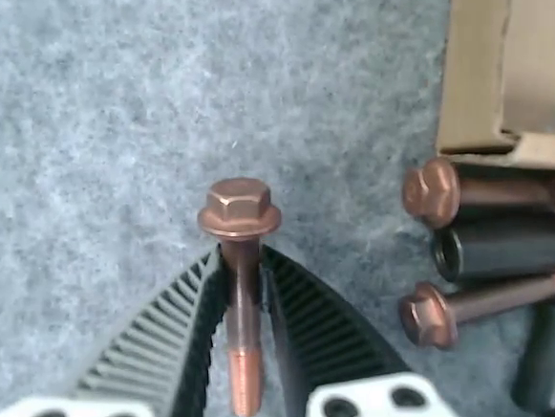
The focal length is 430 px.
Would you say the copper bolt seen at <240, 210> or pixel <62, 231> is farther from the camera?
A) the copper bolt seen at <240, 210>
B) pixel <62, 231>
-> B) pixel <62, 231>
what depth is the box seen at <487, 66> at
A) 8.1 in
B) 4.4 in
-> B) 4.4 in
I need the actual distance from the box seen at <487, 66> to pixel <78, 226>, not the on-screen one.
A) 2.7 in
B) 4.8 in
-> B) 4.8 in
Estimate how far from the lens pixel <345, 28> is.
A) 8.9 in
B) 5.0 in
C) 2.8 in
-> B) 5.0 in
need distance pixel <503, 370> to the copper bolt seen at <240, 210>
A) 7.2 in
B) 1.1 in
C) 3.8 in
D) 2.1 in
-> C) 3.8 in
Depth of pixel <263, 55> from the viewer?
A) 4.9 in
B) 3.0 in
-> A) 4.9 in
